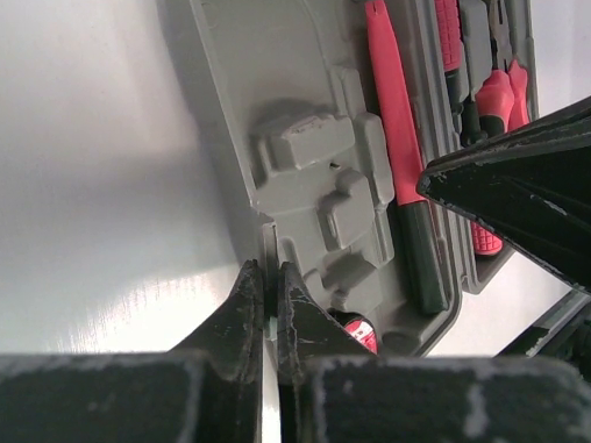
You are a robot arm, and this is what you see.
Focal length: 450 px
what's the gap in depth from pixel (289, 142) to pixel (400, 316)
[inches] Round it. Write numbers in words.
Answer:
Three inches.
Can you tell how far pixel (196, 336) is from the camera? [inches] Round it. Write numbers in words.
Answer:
Three inches.
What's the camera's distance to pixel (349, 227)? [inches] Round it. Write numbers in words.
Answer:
Eight inches.
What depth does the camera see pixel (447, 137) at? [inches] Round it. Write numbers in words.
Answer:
Nine inches.
